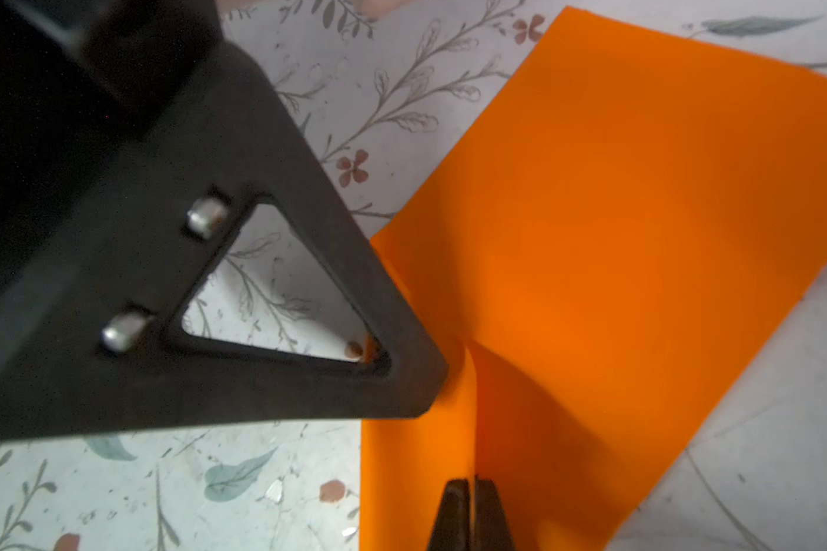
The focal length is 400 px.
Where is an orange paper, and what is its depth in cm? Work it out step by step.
Pixel: (638, 208)
Edges: (409, 202), (699, 426)
Size in the image = sqrt((699 - 409)^2 + (426 - 202)^2) = 366 px
True size: about 9.9 cm
Distance from the camera = focal length * true size / size in the image = 400 * 9.9 / 366 = 10.8 cm
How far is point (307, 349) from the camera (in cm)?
12.5
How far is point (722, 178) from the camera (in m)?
0.102
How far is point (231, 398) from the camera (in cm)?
7.4
